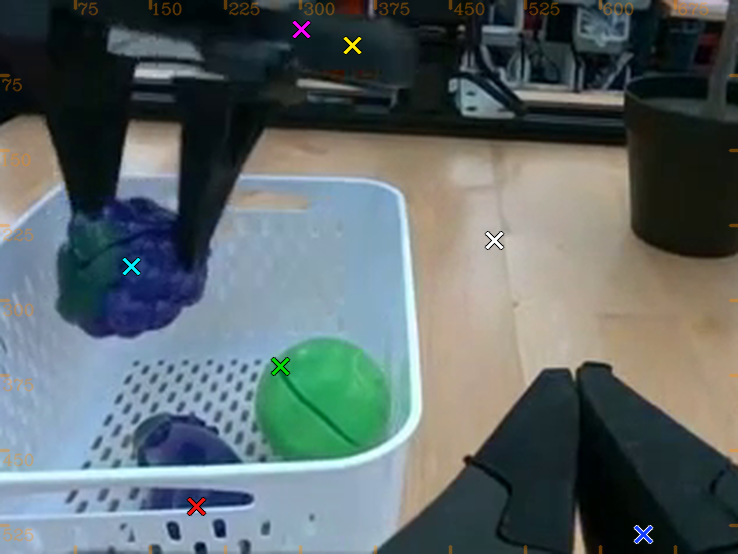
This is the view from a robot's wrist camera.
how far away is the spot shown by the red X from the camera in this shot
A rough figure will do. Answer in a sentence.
From the lens, the spot shown by the red X is about 20cm away.
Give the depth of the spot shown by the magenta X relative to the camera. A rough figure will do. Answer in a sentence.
The camera sees the spot shown by the magenta X at a depth of 25cm.
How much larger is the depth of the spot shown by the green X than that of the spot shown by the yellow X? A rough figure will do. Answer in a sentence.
The difference in camera distance, the spot shown by the green X minus the spot shown by the yellow X, is 5cm.
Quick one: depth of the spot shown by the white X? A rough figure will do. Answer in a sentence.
The camera sees the spot shown by the white X at a depth of 49cm.
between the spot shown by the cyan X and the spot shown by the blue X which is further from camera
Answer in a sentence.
Between the spot shown by the cyan X and the spot shown by the blue X, the object deeper in the scene is the spot shown by the cyan X.
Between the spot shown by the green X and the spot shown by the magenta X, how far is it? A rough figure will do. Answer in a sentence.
Taking depth into account, the spot shown by the magenta X and the spot shown by the green X are 12cm apart.
